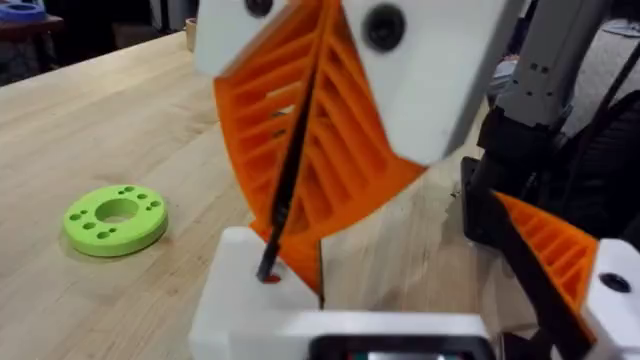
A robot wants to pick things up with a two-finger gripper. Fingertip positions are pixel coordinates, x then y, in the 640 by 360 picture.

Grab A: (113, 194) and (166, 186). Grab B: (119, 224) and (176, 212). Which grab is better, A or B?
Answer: B

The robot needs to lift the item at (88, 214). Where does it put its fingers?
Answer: [[116, 221], [134, 267]]

